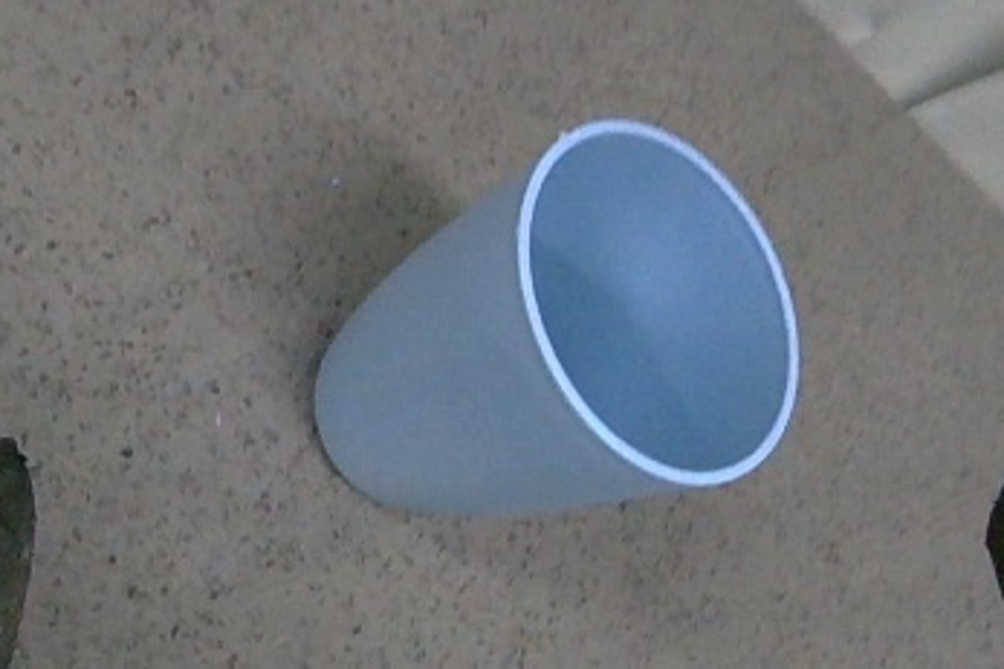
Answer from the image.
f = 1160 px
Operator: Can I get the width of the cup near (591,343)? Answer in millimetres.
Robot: 69
